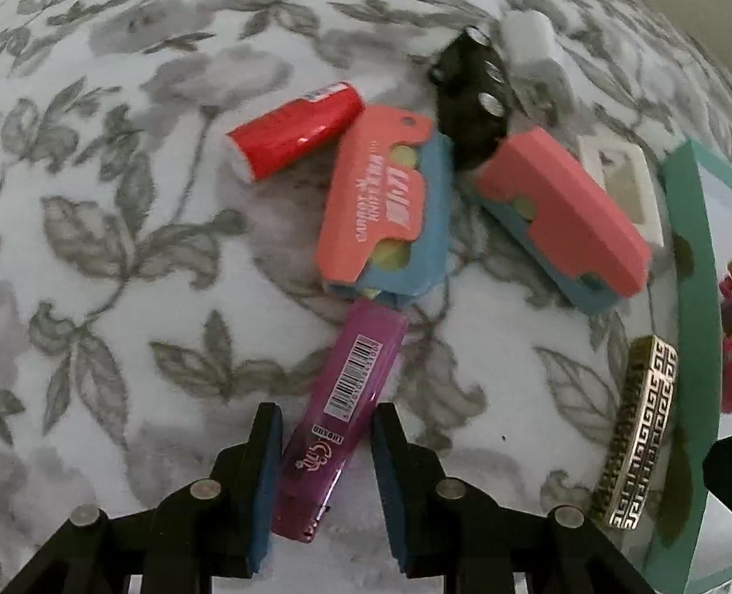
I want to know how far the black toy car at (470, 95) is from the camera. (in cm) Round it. 13 cm.
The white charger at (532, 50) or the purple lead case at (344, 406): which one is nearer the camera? The purple lead case.
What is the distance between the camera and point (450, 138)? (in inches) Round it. 6 in.
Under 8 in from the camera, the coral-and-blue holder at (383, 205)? Yes.
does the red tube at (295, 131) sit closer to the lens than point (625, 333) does Yes.
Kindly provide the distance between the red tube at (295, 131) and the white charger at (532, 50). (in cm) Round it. 11 cm.
